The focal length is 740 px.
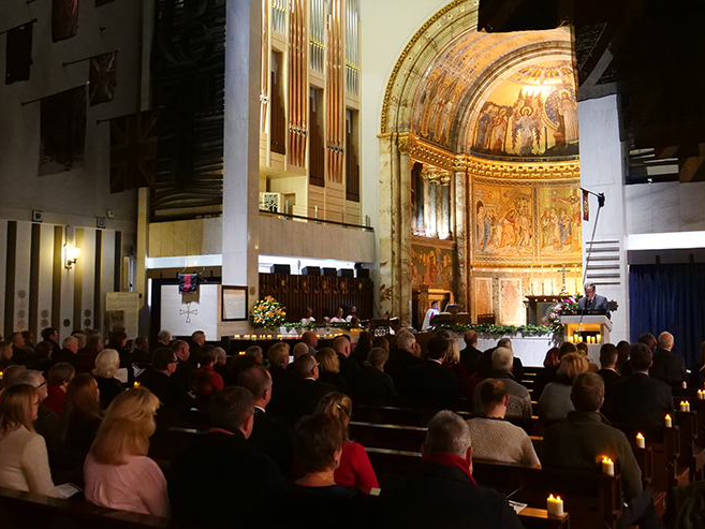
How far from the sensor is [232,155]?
52.8ft

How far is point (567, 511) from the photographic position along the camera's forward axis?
12.2ft

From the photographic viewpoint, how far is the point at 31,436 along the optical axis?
3489 millimetres

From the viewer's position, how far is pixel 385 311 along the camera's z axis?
19.4 metres

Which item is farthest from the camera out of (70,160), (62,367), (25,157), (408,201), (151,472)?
(408,201)

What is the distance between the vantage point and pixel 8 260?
1496cm

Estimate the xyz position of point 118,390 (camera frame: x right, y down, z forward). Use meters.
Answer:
(-1.81, 0.97, 5.82)

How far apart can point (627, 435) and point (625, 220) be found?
923cm

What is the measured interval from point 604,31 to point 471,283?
1602 centimetres

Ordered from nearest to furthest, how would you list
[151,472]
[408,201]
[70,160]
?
[151,472]
[70,160]
[408,201]

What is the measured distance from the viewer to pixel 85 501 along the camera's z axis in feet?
10.3

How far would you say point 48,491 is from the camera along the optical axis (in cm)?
342

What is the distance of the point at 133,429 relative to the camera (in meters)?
3.18

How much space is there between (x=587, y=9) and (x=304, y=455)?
3751 millimetres

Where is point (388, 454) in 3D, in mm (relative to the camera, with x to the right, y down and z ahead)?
(209, 1077, 4175)

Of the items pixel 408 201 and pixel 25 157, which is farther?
pixel 408 201

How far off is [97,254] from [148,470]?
46.9ft

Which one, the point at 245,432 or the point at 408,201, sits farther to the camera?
the point at 408,201

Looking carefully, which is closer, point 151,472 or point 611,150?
point 151,472

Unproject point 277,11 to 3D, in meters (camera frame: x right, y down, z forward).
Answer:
(-1.82, -6.19, 18.13)

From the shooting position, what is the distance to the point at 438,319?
56.8 feet

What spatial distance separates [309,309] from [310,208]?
286 centimetres

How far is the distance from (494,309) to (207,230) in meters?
10.2
